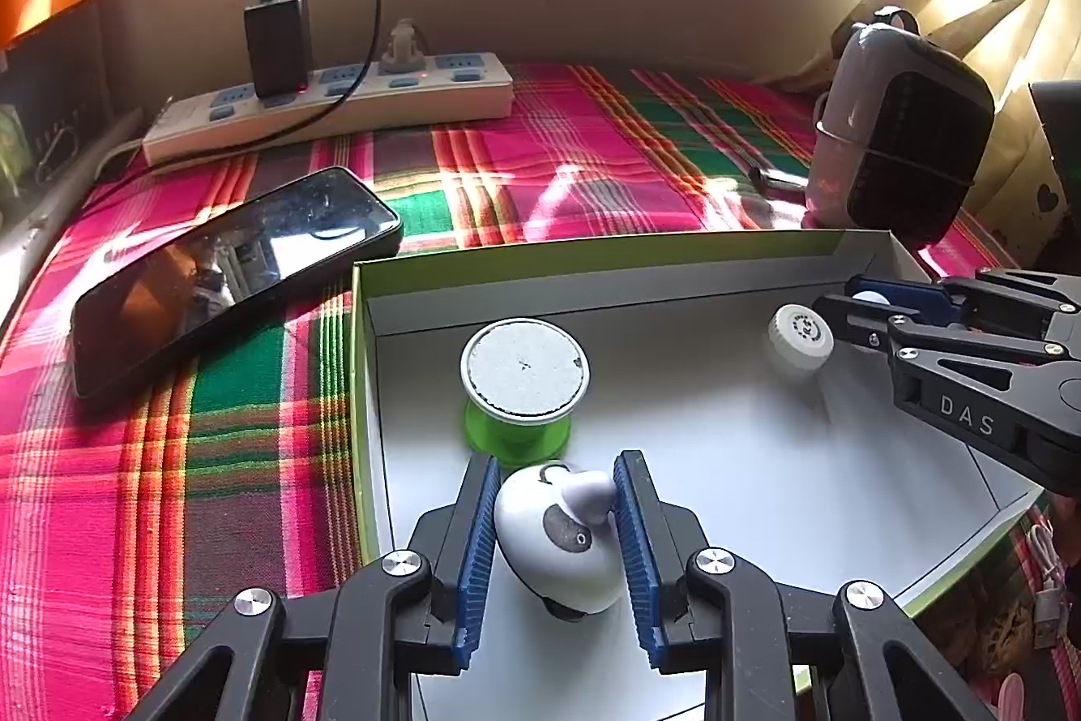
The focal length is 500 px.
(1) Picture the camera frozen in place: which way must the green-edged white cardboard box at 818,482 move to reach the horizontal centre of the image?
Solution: left
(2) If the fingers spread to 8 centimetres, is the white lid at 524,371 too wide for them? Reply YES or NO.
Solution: NO
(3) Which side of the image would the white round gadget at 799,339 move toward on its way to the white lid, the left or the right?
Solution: left
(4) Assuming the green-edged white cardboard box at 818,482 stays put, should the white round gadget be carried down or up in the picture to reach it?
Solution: down
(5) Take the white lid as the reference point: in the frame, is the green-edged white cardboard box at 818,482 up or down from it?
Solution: down
